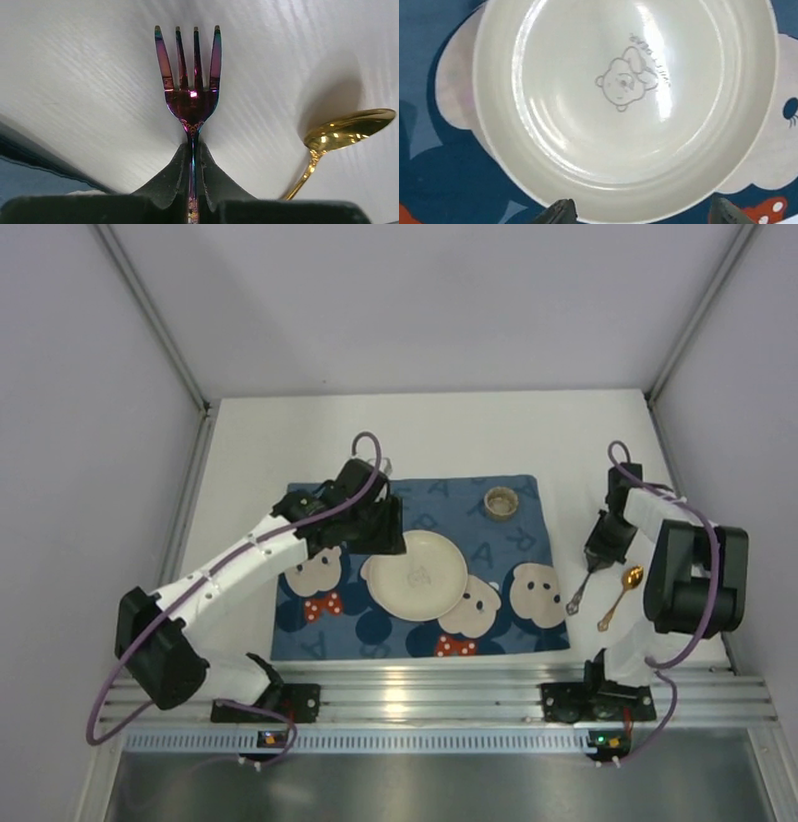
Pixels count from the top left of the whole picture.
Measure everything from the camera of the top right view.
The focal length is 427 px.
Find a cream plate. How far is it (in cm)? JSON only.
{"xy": [625, 60], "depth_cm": 28.0}
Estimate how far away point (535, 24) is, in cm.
25.2
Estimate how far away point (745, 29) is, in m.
0.288
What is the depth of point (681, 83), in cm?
29.8
